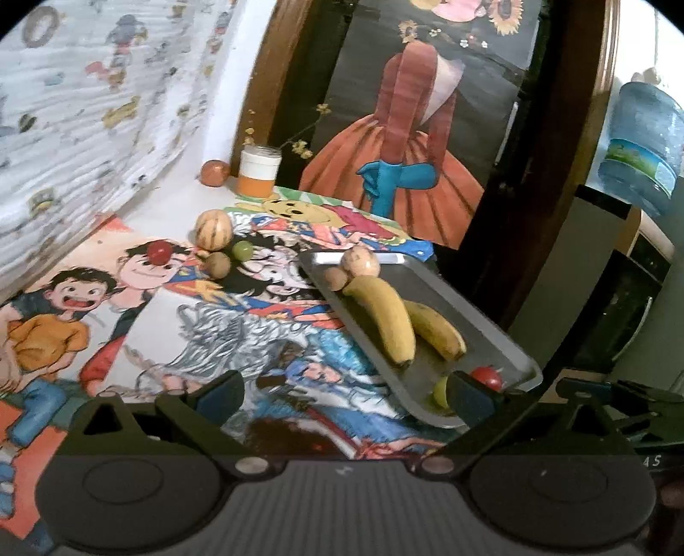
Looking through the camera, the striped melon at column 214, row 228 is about 35.8 cm away.
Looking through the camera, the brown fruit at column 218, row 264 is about 31.5 cm away.
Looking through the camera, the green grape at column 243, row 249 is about 36.6 cm away.
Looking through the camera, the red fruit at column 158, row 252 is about 30.1 cm away.
